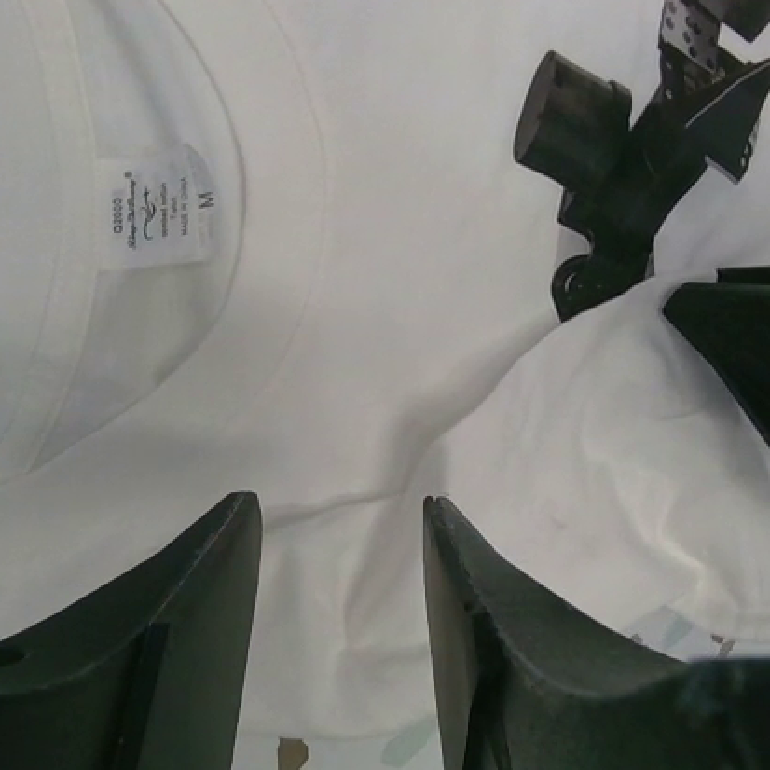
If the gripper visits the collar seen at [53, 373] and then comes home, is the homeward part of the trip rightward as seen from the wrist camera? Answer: yes
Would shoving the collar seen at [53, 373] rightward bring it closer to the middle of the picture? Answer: yes
